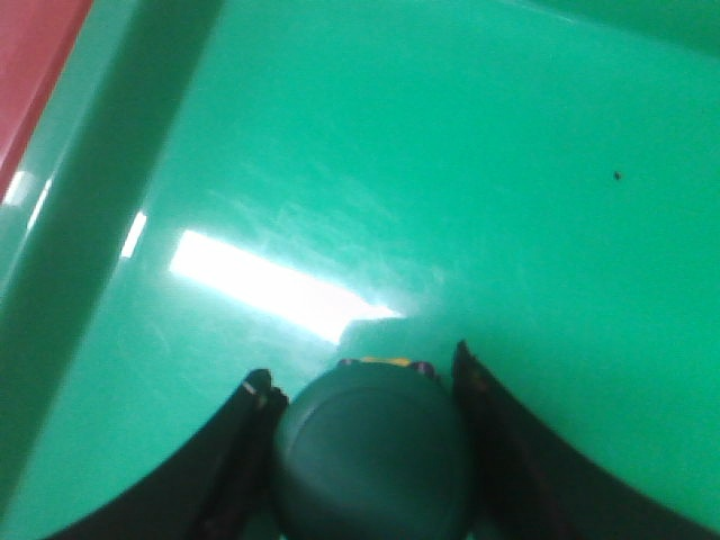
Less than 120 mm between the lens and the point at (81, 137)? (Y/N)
N.

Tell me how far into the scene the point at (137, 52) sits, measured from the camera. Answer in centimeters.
17.7 cm.

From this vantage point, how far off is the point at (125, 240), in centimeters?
18.4 cm.

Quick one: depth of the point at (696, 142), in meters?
0.176 m.

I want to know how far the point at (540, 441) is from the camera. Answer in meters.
0.083 m.

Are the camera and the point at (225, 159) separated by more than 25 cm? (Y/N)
N.

